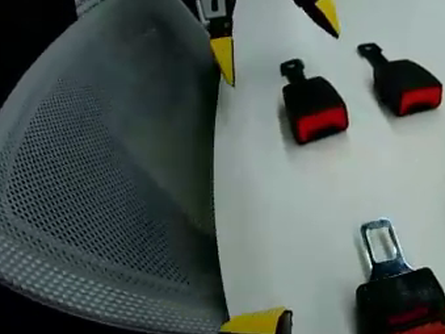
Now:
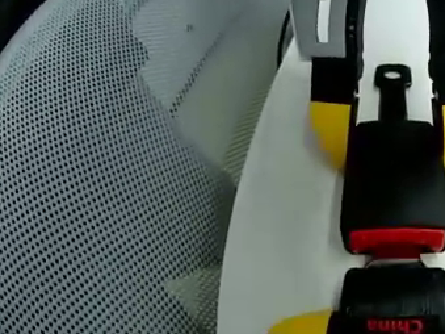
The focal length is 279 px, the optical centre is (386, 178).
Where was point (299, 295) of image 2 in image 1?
[263, 179]
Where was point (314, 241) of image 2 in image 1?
[265, 151]
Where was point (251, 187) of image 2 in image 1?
[219, 141]
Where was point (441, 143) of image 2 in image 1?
[325, 82]
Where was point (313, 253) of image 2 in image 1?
[266, 156]
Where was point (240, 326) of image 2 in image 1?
[229, 213]
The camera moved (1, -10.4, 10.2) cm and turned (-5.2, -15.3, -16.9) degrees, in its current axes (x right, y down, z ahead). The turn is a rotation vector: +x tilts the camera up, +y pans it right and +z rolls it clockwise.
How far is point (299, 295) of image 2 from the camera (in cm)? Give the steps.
Match in image 1: (263, 179)
Lens distortion: too large to triangulate
Depth by eye ≈ 13.6 cm
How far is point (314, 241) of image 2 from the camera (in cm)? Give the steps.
Match in image 1: (265, 151)
Lens distortion: too large to triangulate
Depth by eye ≈ 15.1 cm
